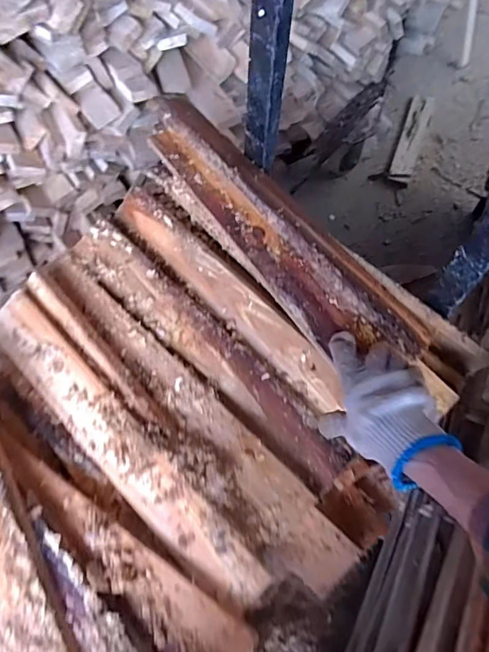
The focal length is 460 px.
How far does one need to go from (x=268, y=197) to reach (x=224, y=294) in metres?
0.14

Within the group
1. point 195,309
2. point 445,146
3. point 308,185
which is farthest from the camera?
point 445,146

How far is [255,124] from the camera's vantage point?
2.046 ft

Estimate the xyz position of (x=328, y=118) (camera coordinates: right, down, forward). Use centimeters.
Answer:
(22.8, -56.1, 123.6)

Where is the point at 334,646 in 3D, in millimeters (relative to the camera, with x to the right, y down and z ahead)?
(176, 624, 889)

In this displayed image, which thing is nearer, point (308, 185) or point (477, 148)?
point (308, 185)

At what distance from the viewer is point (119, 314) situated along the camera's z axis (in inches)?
25.52

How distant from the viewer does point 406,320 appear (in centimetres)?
58.9

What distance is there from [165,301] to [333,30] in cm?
82.2

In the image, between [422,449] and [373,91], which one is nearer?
[422,449]

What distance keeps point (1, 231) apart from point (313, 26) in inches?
31.99

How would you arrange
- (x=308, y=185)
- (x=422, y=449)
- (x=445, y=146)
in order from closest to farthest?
(x=422, y=449)
(x=308, y=185)
(x=445, y=146)

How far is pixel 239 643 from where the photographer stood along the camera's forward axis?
1.624 ft

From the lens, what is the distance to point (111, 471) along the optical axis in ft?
1.88

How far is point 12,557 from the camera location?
50.2cm

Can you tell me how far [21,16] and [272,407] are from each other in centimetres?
64.4

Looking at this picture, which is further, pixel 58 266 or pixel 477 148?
pixel 477 148

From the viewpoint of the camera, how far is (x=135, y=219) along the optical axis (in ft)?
2.32

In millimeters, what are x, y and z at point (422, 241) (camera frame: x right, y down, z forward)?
(555, -264, 1423)

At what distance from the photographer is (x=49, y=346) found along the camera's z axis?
61.4cm

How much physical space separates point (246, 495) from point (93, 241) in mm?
428

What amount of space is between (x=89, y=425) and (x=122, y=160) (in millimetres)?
577

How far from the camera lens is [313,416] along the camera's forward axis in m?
0.58
